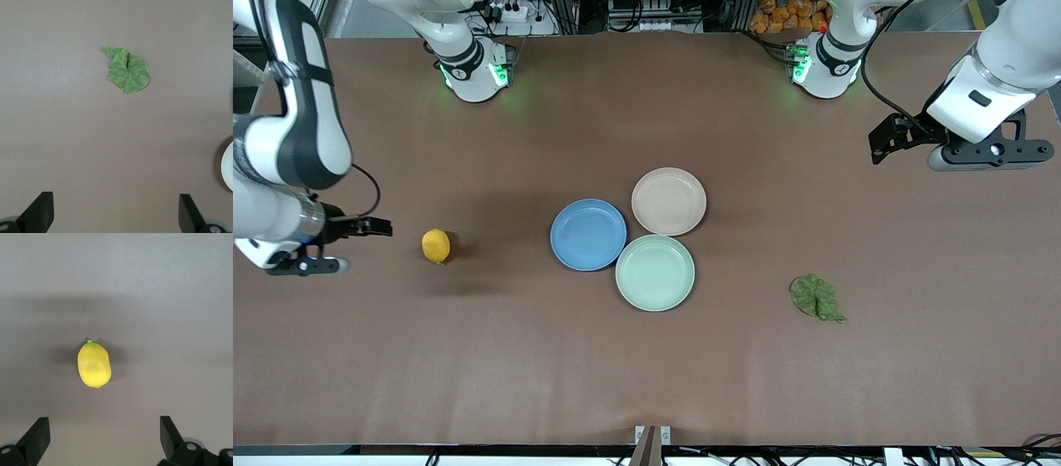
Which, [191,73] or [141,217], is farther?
[141,217]

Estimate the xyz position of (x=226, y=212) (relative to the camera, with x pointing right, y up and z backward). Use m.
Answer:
(0.335, -0.292, -0.617)

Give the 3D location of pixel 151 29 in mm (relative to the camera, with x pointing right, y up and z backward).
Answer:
(95, 232, -572)

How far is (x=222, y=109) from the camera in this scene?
0.581m

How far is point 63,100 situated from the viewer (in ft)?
2.032

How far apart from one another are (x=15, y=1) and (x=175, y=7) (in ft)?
1.396

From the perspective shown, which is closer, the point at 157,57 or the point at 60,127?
the point at 157,57

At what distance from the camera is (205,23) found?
21.91 inches

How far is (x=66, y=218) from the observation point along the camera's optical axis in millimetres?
666

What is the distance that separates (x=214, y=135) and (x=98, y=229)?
0.459 metres

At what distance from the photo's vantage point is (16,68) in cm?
61.8

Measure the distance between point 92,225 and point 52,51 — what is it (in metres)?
0.532

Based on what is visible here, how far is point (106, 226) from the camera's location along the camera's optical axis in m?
0.658

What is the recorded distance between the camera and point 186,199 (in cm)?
13.2

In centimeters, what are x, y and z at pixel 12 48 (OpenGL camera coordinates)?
(-28.7, 18.8, -61.2)

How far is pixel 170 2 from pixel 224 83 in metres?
0.259

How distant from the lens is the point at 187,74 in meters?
0.578

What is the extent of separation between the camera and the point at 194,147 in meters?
0.602

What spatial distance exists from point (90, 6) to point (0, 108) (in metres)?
0.382

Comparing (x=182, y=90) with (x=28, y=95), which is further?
(x=28, y=95)

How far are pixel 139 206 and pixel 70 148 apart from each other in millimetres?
275
